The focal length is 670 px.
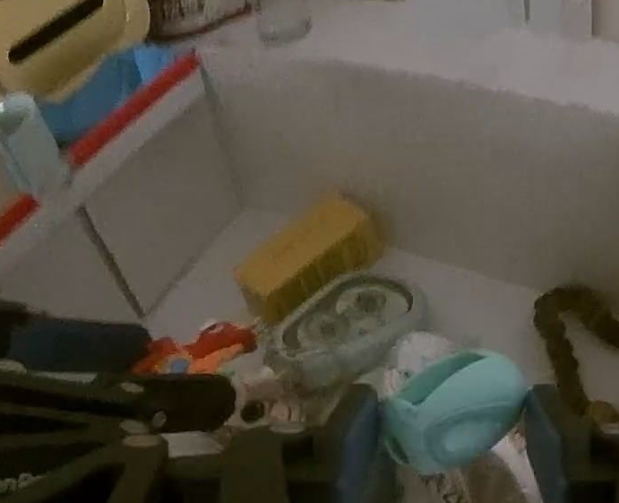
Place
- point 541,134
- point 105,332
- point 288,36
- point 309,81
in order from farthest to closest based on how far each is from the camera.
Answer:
point 288,36
point 309,81
point 541,134
point 105,332

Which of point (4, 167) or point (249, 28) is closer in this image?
point (4, 167)

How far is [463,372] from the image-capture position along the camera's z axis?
126 mm

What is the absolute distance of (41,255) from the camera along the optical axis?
29.8 cm

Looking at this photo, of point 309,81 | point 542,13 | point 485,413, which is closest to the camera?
point 485,413

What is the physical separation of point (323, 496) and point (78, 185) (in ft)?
0.811

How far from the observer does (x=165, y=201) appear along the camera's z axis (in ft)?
1.156

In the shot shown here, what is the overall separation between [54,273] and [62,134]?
0.222 m

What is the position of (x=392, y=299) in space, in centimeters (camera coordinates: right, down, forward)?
(3.8, 2.2, 30.6)

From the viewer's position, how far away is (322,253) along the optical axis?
0.320 meters

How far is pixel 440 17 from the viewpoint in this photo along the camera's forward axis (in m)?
0.530

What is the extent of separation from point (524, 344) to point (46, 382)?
210mm

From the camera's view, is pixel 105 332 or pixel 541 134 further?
pixel 541 134

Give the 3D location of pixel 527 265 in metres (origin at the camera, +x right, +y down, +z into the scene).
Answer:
(0.101, 0.007, 0.299)

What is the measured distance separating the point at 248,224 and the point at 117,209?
91 millimetres

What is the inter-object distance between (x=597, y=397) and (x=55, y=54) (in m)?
0.483

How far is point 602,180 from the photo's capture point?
24.2 cm

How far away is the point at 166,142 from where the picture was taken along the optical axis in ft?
1.123

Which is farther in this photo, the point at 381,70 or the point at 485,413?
the point at 381,70

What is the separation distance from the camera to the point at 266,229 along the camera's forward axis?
1.269 feet

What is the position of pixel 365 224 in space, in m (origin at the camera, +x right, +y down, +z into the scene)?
(0.027, -0.013, 0.330)

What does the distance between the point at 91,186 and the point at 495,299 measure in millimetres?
201

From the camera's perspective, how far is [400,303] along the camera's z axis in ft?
1.000
